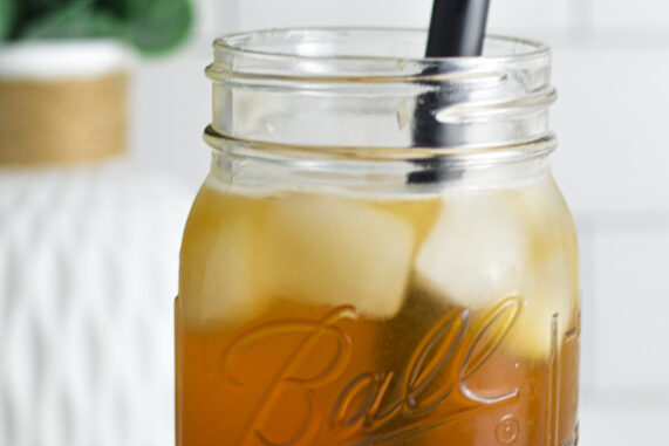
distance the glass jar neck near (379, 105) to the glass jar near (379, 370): 5.0 cm
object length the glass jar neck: 6.4 cm
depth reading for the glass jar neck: 41.4 cm
